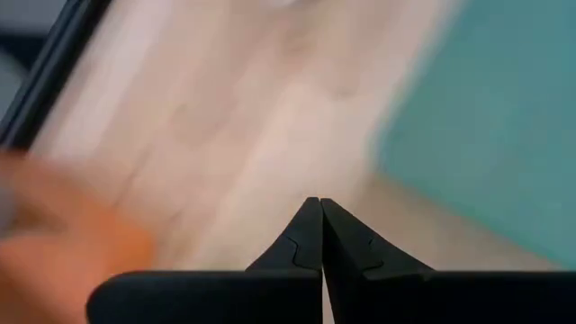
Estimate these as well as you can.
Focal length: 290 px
<question>How far from the camera would you say the spot at pixel (185,175) is (cm)? Leave out the unit.</question>
<answer>26.2</answer>
<question>Would you say the spot at pixel (138,34) is behind the spot at pixel (529,24), depth-wise, from the camera's view?</question>
<answer>Yep.</answer>
<question>Depth of the spot at pixel (440,118) from the viewer (cm)? Leave out the unit.</question>
<answer>22.9</answer>
<question>Estimate, in the real 3D scene, the distance from the spot at pixel (407,239) to the spot at pixel (138,34). In cm, please. Leave out the unit.</question>
<answer>30.5</answer>
